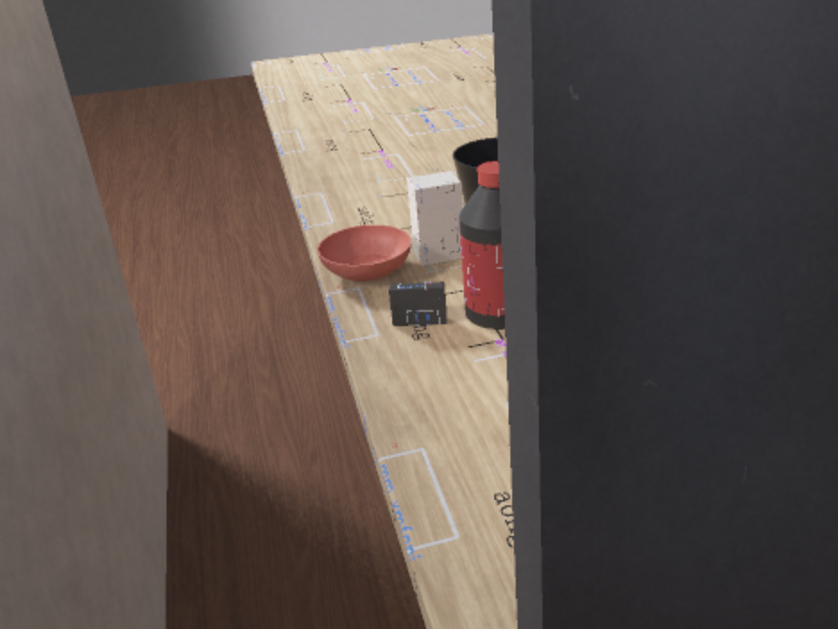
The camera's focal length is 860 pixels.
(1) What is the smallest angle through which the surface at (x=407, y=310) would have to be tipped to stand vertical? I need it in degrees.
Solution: 0°.
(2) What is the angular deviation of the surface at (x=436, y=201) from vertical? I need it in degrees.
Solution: 0°.
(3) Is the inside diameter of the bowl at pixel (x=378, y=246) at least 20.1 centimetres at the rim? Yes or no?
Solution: No.
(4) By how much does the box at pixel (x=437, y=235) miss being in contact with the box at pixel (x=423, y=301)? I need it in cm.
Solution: 11.1 centimetres.
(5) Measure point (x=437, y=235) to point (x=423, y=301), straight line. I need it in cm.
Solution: 13.1 centimetres.
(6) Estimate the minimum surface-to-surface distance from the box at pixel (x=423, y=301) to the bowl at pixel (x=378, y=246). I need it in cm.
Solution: 6.1 centimetres.
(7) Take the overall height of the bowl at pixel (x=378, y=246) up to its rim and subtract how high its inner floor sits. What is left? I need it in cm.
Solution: 2.7 centimetres.
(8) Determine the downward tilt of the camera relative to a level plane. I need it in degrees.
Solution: 30°.
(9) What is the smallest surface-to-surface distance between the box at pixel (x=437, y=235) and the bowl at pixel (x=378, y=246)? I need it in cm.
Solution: 0.8 centimetres.
